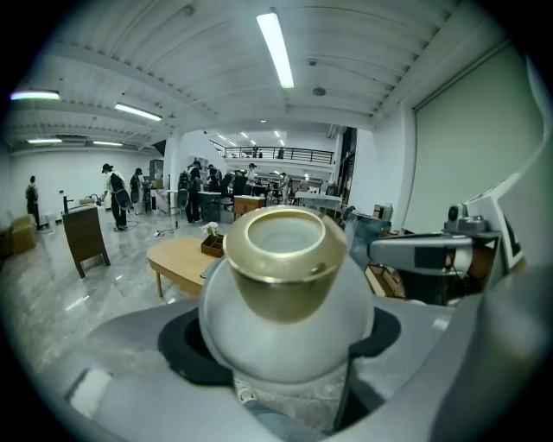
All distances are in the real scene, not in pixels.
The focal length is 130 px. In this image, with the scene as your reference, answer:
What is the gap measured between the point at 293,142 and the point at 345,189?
314.1 cm

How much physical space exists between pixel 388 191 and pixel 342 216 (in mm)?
1380

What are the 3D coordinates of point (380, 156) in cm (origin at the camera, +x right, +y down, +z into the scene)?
(177.8, -117.6, 181.2)

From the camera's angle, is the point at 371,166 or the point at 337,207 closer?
the point at 371,166

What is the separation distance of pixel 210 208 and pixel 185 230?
36.89 inches

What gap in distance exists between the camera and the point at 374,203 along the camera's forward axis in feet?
6.559

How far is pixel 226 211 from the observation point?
3.290 metres

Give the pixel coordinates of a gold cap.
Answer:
[281,258]

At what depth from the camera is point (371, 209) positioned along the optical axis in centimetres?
211.2

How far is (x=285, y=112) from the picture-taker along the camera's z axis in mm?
2183

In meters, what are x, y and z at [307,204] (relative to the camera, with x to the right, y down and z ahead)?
(0.739, -0.511, 3.422)

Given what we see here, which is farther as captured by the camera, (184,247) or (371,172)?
(371,172)

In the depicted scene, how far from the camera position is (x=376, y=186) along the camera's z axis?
6.499 feet

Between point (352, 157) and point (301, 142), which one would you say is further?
point (301, 142)

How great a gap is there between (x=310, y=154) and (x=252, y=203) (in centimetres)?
440.4

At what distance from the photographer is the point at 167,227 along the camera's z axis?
93.06 inches

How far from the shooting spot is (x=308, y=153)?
17.886 feet

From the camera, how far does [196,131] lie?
3562mm
